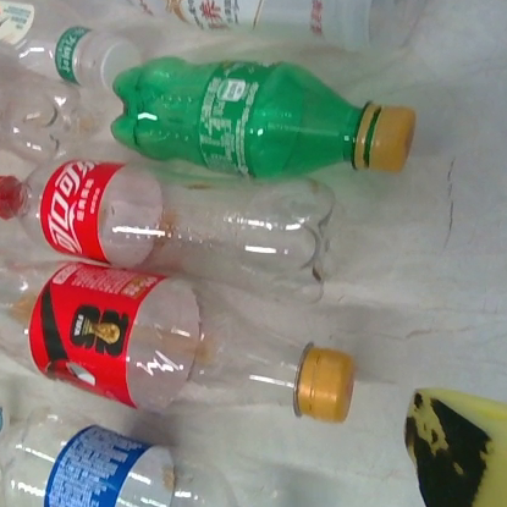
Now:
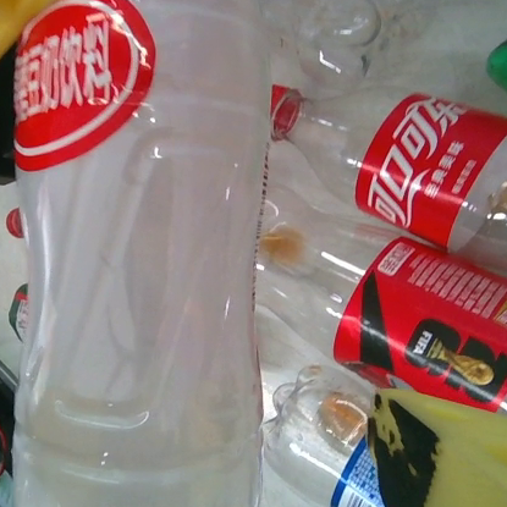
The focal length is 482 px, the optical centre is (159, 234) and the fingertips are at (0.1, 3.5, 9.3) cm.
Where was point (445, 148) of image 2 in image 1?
[83, 184]
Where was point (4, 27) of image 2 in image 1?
out of view
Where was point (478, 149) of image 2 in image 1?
[101, 181]
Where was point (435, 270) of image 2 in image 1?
[91, 274]
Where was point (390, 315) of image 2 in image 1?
[58, 312]
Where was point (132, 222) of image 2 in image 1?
out of view
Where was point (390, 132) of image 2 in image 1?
[53, 183]
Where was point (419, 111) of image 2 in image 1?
[72, 167]
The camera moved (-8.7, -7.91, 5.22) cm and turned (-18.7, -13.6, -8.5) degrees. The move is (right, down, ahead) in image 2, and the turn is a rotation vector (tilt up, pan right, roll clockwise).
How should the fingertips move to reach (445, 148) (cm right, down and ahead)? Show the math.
In image 1: (83, 184)
Lens distortion: small
Without the rotation = (83, 184) rotated by (18.7, 13.6, 8.5) degrees = (219, 11)
Parallax in x = 219 - 445 = -226 px
Pixels from centre = 219 - 159 = 60 px
Depth = (focal length × move right - pixels from centre × move ahead) / parallax = (482 × (-8.7) - 60 × 5.22) / (-226) = (-4193.4 - 313.2) / (-226) = -4506.6 / (-226) = 19.9 cm
Right of the camera ≈ 12.0 cm
Down from the camera ≈ -3.6 cm
Offset = (right, down, depth) - fingertips = (12.0, -3.6, 19.9) - (0.1, 3.5, 9.3) = (11.9, -7.1, 10.6) cm
If I closed now, would that point be between the fingertips? no
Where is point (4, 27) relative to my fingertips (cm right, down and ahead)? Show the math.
In image 1: out of view, so can't triangulate
Estimated depth ≈ 9.5 cm
Right of the camera = (x - centre x) × depth / focal length = (4 - 159) × 9.5 / 482 = -3.1 cm
Down from the camera = (y - centre y) × depth / focal length = (27 - 234) × 9.5 / 482 = -4.1 cm
Offset = (right, down, depth) - fingertips = (-3.1, -4.1, 9.5) - (0.1, 3.5, 9.3) = (-3.2, -7.6, 0.2) cm
If I closed now, would that point be between the fingertips? no
